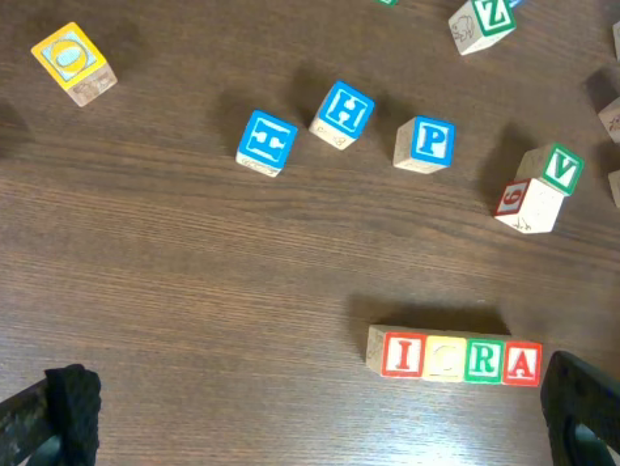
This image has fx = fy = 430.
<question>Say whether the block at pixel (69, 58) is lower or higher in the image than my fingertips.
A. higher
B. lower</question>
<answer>A.</answer>
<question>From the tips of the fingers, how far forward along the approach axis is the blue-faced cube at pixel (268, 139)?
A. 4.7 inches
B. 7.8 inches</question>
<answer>B.</answer>
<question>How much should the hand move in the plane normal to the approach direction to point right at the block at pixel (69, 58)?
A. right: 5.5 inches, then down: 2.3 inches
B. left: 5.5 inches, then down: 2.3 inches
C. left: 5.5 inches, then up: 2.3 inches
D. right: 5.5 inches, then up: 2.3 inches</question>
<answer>C.</answer>
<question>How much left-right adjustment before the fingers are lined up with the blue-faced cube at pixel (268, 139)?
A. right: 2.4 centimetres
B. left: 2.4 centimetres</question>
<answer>B.</answer>
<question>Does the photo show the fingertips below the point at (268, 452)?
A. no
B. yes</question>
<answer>A.</answer>
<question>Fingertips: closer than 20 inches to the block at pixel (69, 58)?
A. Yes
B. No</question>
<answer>A.</answer>
